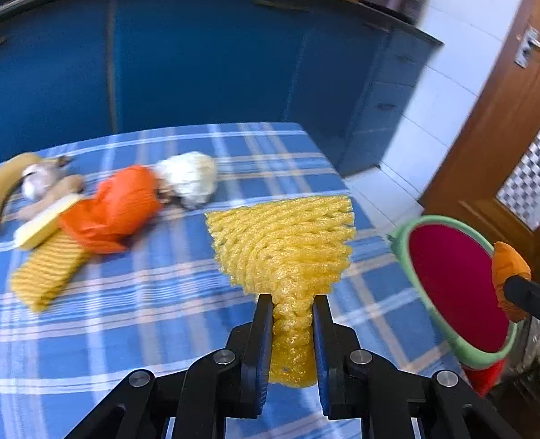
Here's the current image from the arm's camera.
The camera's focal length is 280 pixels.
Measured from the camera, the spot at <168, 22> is 16.2 inches away.
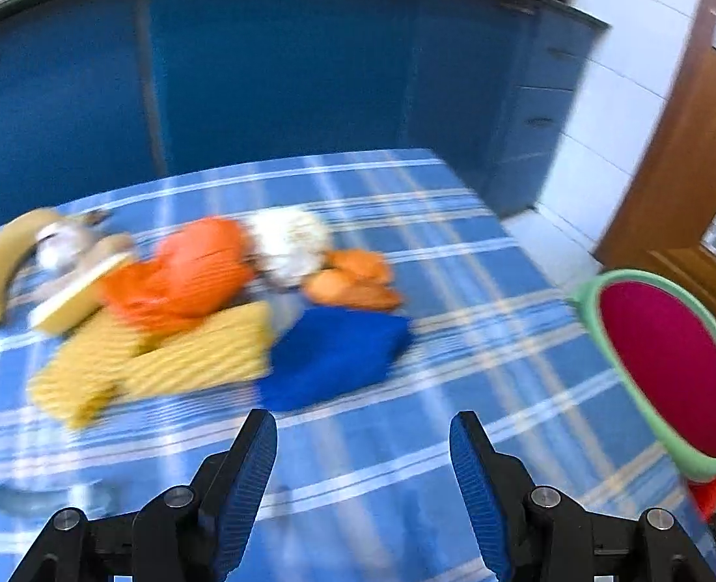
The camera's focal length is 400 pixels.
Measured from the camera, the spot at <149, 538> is 2.3 inches away.
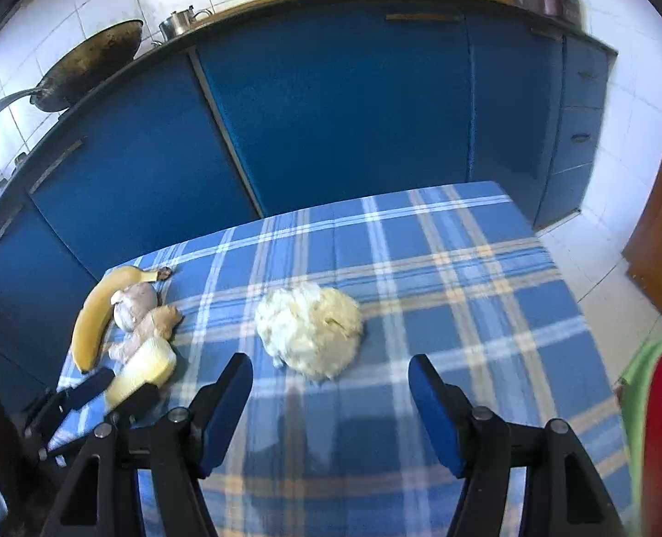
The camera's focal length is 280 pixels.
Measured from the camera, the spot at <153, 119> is 12.3 inches away.
